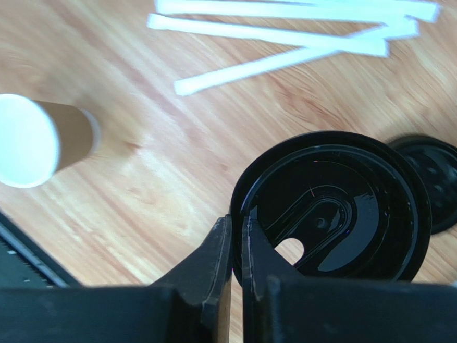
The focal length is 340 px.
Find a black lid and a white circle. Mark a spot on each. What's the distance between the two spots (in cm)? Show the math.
Black lid: pixel (442, 164), depth ≈ 29.3 cm
White circle: pixel (14, 132), depth ≈ 31.4 cm
Difference in the image plane ≈ 39.2 cm
Depth difference = 31.4 - 29.3 = 2.1 cm
Total distance = √(difference in the image plane² + depth difference²) = √(39.2² + 2.1²) = 39.3 cm
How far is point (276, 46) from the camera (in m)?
0.337
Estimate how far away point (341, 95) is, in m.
0.339
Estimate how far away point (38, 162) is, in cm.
31.8
